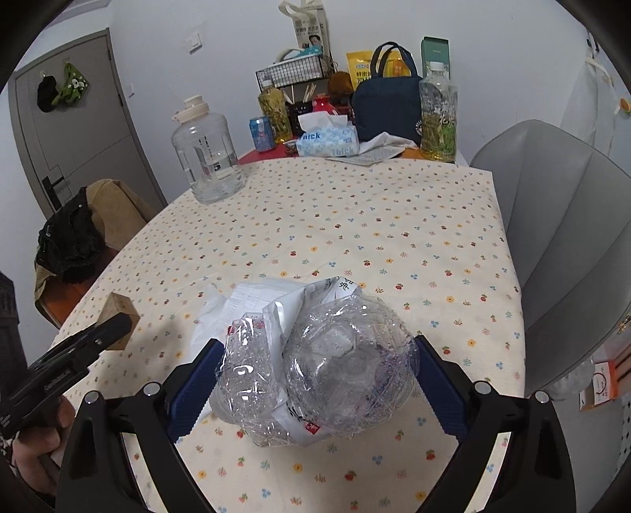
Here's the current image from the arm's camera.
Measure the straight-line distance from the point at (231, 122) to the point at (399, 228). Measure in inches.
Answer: About 43.0 in.
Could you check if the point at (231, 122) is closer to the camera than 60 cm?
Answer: No.
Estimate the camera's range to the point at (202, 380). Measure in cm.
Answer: About 8.5 cm.
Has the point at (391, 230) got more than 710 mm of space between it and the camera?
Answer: No.
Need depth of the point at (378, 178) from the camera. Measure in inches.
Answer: About 16.1 in.
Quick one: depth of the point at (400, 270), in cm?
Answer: About 24.6 cm.
